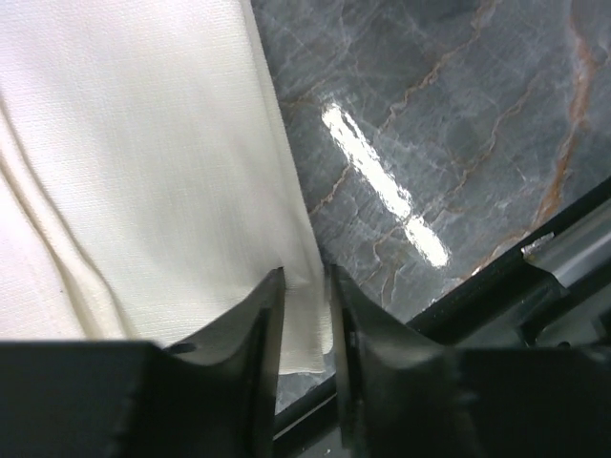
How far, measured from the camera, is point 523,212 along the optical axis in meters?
0.155

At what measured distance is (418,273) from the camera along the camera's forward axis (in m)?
0.159

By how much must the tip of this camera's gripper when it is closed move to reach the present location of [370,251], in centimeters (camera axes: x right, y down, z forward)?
(2.6, -1.0, 0.6)

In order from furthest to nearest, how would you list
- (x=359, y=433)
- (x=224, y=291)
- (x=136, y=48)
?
(x=224, y=291)
(x=136, y=48)
(x=359, y=433)

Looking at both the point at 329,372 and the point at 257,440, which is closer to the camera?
the point at 257,440

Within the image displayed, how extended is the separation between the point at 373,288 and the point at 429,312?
0.095 feet

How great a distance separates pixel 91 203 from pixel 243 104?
0.214 ft

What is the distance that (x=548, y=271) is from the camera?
0.167m

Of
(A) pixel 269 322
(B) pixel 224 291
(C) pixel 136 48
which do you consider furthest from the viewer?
(B) pixel 224 291

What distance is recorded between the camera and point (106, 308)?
0.145 m

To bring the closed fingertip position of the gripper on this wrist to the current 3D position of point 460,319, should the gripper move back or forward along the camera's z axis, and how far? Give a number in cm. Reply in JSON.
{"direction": "forward", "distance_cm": 2.2}

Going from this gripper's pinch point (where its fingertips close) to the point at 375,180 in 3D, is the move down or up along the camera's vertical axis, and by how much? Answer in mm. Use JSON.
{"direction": "up", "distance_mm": 38}

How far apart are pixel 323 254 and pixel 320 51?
7.7 centimetres

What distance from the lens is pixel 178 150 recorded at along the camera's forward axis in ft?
0.436

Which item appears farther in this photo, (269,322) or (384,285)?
(384,285)

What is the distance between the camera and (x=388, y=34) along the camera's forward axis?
13.4cm

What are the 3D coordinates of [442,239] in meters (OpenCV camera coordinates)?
(0.055, 0.004, 0.156)

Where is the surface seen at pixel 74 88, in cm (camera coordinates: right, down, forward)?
(-8.0, -4.8, 12.5)

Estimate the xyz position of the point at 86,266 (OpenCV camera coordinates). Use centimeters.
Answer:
(-8.4, 1.4, 13.9)

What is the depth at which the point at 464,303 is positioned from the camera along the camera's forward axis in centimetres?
17.2

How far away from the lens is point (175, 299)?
0.148 m

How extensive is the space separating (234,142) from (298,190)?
2.9cm

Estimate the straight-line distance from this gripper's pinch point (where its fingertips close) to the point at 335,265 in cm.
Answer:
1.3

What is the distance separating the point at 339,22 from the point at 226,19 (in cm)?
3.9

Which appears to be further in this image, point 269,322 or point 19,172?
point 19,172

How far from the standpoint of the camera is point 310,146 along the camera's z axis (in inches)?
5.61

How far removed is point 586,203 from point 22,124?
0.226 m
